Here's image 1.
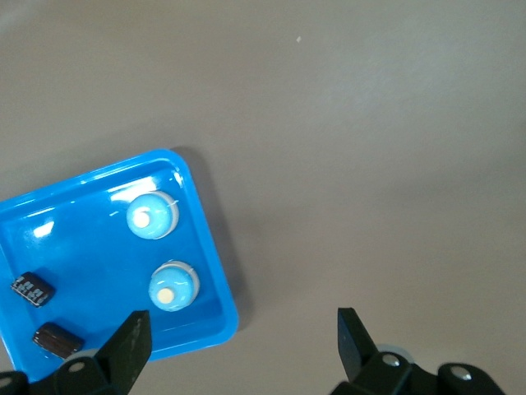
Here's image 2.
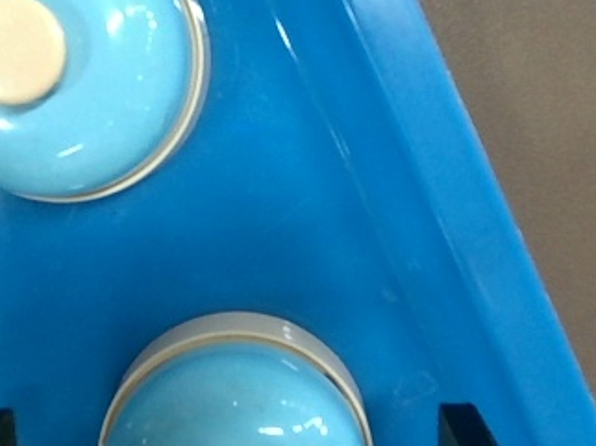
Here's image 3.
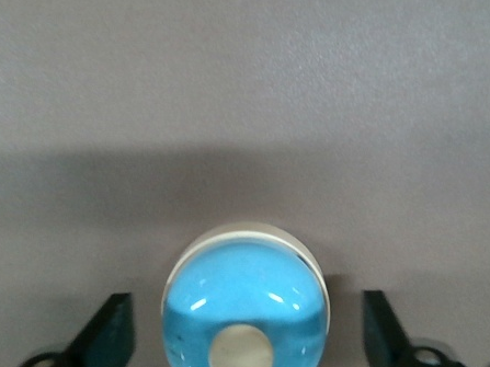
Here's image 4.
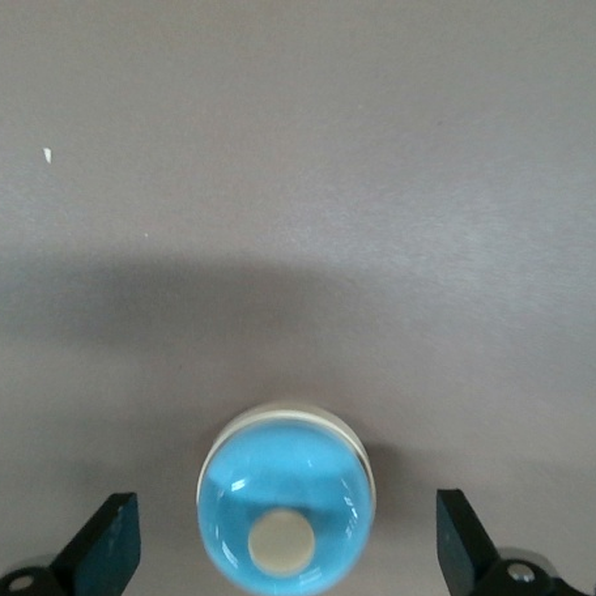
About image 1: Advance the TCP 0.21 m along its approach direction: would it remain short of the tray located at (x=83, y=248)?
Yes.
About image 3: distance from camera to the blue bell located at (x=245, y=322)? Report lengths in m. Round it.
0.13
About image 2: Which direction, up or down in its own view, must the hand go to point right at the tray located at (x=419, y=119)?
up
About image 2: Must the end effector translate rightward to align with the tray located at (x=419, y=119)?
Yes.
